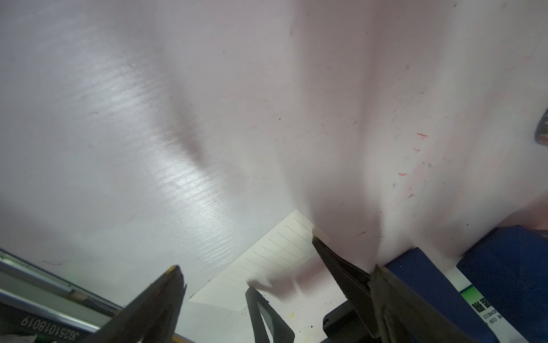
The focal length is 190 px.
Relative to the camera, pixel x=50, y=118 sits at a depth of 0.090m.
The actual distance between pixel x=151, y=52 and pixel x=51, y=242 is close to 0.132m.
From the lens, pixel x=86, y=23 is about 0.078m away.
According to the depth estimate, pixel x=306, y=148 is 0.137m from the camera.
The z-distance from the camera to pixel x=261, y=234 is 0.170m.
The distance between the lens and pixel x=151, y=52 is 0.088m.
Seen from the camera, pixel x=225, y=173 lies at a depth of 0.129m.
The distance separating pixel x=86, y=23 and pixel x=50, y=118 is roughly 0.045m.
